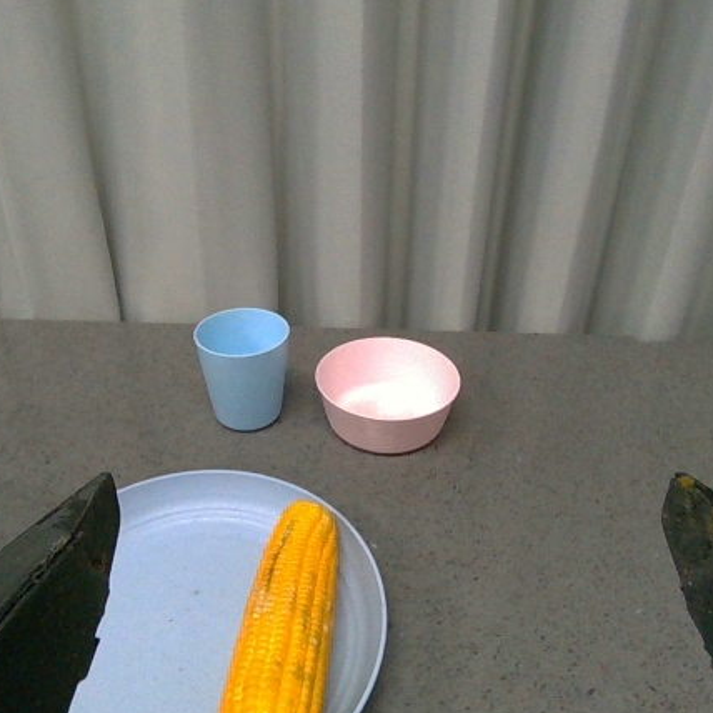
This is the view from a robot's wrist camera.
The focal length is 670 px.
Input: fingertips to the corn at (277, 678), forward component along the approach axis only (centimetres)? Return JSON.
Output: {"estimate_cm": 11.6}
Input: how far to strafe and how far to raise or lower to aim at the corn at (277, 678)
Use centimetres. Return JSON. Use signs: + is left and up.
Output: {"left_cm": 3.1, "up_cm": -22.8}
